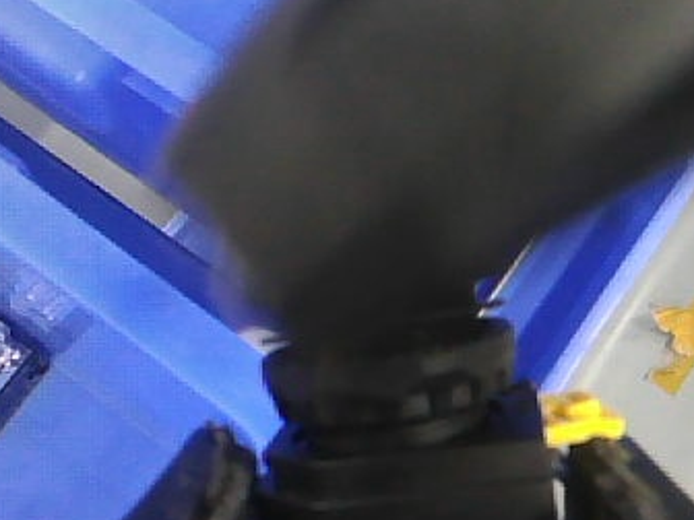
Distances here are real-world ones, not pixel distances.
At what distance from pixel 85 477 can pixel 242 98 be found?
31.1 centimetres

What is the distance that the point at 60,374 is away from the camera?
1.228 ft

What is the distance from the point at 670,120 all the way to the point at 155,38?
0.617 feet

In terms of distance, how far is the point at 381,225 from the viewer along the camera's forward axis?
0.079m

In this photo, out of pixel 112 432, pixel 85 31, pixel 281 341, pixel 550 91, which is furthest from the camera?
pixel 112 432

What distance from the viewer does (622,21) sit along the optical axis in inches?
2.76

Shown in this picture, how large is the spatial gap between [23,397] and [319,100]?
0.319 metres

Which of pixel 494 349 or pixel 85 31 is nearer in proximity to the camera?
pixel 494 349

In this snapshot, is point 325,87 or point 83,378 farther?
point 83,378

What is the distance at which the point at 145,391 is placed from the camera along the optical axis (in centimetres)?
36.9

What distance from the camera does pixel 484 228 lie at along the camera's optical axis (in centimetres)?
7.7

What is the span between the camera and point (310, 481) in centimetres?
10.7

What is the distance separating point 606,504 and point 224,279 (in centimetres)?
4.4

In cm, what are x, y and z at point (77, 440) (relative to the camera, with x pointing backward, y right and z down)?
(-36.9, -9.6, 6.5)

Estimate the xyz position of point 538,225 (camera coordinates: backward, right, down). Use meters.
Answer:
(-0.078, 0.015, -0.003)

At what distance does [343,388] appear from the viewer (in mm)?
107

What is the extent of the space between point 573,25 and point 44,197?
0.176 meters

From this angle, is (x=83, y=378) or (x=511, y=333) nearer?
(x=511, y=333)

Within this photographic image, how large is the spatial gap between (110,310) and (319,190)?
150 mm

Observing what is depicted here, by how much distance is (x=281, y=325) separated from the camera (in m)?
0.101

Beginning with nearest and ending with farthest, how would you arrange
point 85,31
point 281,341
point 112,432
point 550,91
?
point 550,91, point 281,341, point 85,31, point 112,432

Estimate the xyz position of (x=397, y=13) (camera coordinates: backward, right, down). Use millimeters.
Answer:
(-73, 4, -18)

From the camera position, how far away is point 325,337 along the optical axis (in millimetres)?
105
